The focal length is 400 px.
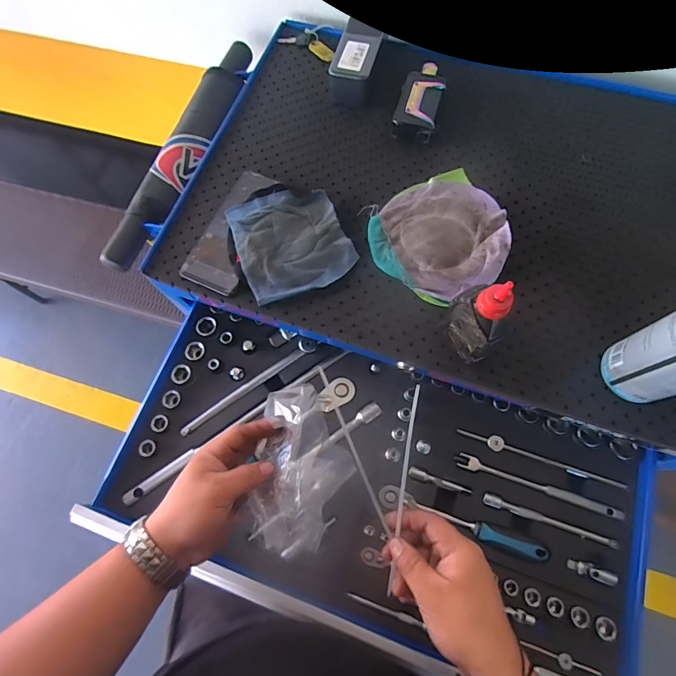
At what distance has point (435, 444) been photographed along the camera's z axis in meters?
0.484

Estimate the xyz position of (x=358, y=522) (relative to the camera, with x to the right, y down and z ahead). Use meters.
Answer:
(0.023, 0.205, 0.445)

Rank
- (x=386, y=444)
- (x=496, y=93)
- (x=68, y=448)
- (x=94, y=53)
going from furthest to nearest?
(x=68, y=448) > (x=94, y=53) > (x=496, y=93) > (x=386, y=444)

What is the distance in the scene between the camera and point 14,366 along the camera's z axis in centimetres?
152.2

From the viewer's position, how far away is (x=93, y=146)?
149.9cm

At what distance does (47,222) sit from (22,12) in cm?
51.3

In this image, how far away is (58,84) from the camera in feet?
3.918

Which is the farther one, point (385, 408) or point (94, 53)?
point (94, 53)

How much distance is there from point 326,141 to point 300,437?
0.388 metres

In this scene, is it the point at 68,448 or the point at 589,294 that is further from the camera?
the point at 68,448

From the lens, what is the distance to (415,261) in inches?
17.69

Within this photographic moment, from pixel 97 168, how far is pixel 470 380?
1742mm

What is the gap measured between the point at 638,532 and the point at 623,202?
380 millimetres

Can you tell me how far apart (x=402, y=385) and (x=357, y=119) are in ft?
1.200

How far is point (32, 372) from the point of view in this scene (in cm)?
153.4

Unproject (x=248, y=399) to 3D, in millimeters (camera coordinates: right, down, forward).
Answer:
(-115, 79, 512)

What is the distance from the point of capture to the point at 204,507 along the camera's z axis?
1.122 ft

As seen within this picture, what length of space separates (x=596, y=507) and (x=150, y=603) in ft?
1.536

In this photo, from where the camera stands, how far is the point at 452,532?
1.181ft

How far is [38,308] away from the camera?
163.0cm

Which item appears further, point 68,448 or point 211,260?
point 68,448

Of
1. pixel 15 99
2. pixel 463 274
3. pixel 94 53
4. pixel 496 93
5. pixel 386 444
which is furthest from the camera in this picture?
pixel 15 99

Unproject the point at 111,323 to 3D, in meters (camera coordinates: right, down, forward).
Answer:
(-0.839, -0.052, 1.480)
